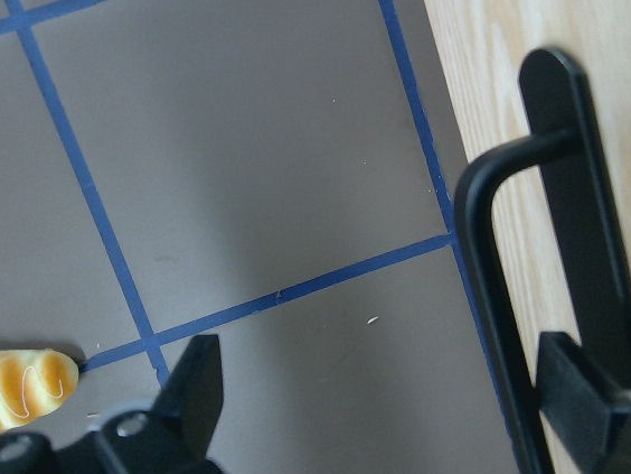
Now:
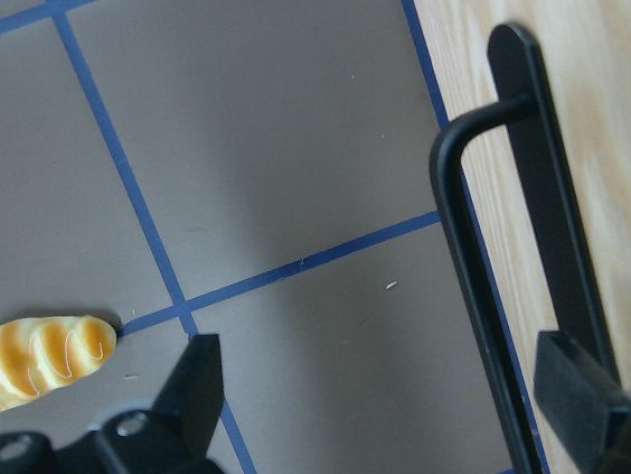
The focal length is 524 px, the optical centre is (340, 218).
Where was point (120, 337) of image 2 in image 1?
[82, 373]
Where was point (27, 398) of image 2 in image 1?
out of view
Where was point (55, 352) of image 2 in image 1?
[11, 389]
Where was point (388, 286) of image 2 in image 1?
[370, 321]
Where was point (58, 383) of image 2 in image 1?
[13, 423]
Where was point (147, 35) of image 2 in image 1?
[117, 52]
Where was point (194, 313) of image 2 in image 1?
[162, 347]
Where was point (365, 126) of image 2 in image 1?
[348, 151]
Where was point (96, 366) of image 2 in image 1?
[55, 405]
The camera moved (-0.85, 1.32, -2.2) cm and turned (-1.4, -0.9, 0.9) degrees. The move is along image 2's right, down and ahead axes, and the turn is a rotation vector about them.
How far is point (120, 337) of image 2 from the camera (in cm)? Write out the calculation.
Same point in image 1: (82, 373)
Lens distortion: small
With the camera's turn undone = (82, 373) rotated by (1.4, 0.9, -0.9) degrees = (96, 362)
Disparity in y = 362 − 337 = 25 px
Pixels from centre = 362 − 218 = 144 px
Depth = (focal length × move down − pixels from centre × move ahead) ÷ disparity = (524 × 1.32 − 144 × (-2.2)) ÷ 25 = (691.68 − (-316.8)) ÷ 25 = 1008.48 ÷ 25 = 40.3 cm
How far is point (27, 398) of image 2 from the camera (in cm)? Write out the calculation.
Same point in image 1: out of view, so can't triangulate
Estimated depth ≈ 38.1 cm
